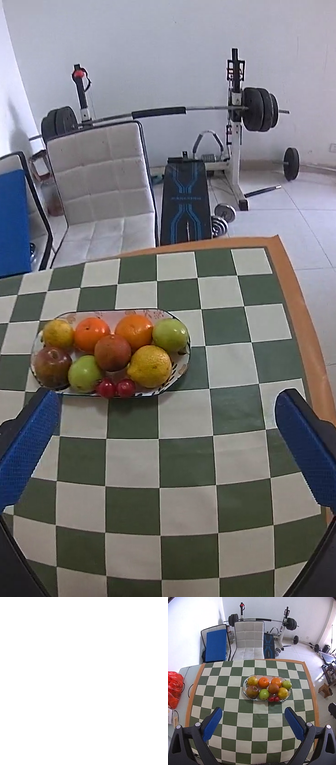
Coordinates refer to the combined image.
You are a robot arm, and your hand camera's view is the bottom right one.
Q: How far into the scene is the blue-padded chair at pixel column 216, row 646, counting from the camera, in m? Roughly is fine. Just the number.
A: 0.89
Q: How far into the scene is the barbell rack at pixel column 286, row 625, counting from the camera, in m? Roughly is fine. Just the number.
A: 1.39
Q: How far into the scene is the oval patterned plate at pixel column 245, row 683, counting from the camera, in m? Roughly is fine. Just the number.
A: 0.45
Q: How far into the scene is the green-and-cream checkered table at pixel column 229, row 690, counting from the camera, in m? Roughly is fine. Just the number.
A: 0.45
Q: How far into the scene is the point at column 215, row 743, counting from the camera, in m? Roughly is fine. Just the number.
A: 0.29
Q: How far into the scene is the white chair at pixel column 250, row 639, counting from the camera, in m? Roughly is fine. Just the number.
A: 1.02
